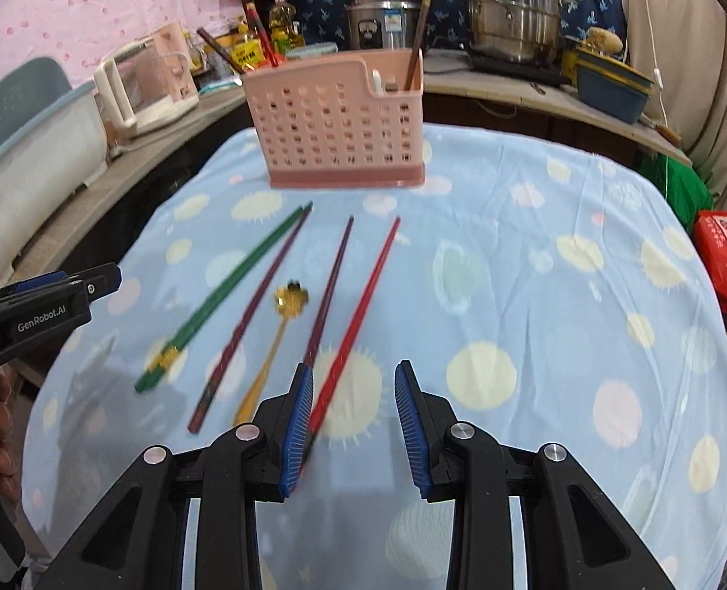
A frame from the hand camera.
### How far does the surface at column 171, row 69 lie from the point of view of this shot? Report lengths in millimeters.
507 mm

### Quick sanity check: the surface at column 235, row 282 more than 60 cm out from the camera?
nope

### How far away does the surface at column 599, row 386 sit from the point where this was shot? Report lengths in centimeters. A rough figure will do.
16 cm

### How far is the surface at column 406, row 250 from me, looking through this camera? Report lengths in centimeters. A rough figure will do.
26 cm

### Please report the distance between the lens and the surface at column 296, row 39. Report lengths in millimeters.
773 mm

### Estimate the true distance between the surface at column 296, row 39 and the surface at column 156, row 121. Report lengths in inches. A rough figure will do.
24 in

